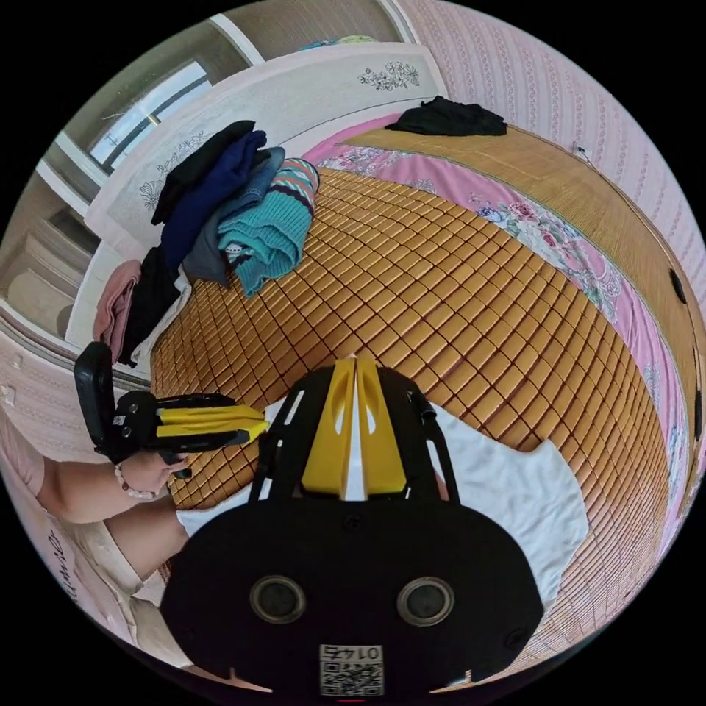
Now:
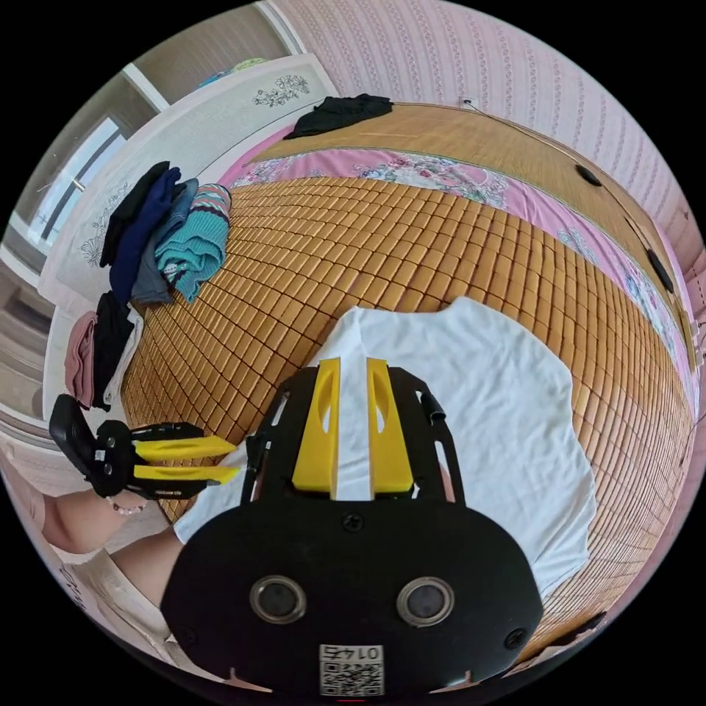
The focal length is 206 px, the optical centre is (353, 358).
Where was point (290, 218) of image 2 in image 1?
[390, 239]
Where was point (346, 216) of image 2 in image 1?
[458, 266]
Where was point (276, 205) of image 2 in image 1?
[372, 211]
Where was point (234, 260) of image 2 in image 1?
[311, 267]
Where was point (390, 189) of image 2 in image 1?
[512, 247]
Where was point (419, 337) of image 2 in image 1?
[495, 463]
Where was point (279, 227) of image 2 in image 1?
[374, 246]
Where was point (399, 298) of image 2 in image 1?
[493, 411]
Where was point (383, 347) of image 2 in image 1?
[458, 461]
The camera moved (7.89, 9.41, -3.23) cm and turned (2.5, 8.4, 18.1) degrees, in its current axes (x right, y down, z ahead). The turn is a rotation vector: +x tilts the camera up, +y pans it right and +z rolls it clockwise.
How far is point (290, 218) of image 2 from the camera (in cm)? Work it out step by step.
In image 1: (390, 239)
Lens distortion: too large to triangulate
Estimated depth ≈ 34.5 cm
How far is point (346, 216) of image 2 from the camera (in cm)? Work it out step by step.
In image 1: (458, 266)
Lens distortion: too large to triangulate
Estimated depth ≈ 31.3 cm
